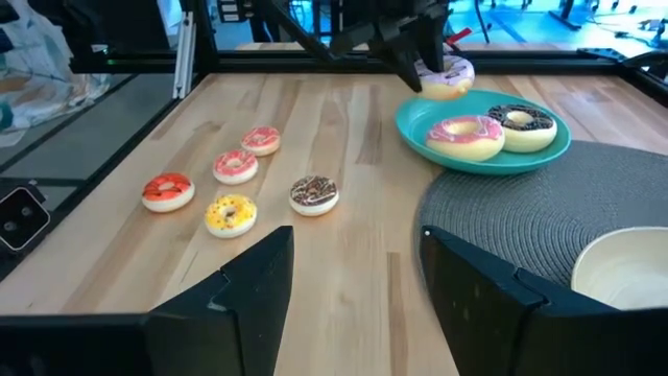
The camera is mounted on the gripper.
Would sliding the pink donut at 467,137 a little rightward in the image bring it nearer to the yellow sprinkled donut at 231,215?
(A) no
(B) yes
A
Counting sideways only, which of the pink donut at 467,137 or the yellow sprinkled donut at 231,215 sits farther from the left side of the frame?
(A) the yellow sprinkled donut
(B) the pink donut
B
